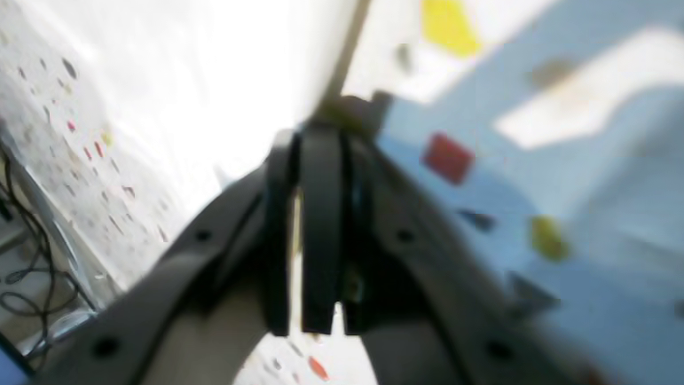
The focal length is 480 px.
the T-shirt seen at 163,7 distance from lens: 14 cm
the surface at 35,15 depth (from camera): 24 cm
camera depth of the surface at 389,92: 10 cm
the surface at 309,226/the surface at 121,73 farther from lens: the surface at 121,73
